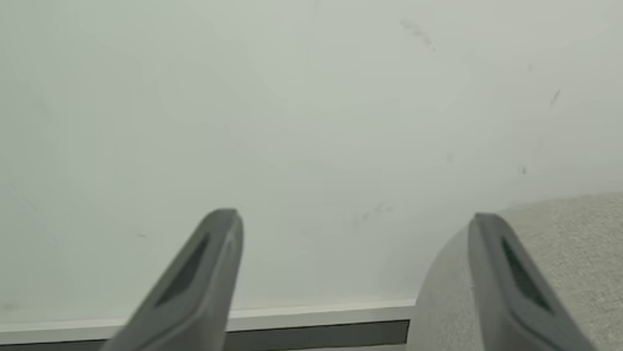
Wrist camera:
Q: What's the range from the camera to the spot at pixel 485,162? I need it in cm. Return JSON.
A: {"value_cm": 68.7}
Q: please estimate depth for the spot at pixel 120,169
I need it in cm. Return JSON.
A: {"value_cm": 71.0}
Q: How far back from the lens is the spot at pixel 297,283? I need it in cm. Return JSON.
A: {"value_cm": 77.4}
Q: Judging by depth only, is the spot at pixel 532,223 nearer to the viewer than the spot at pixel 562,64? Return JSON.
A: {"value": true}
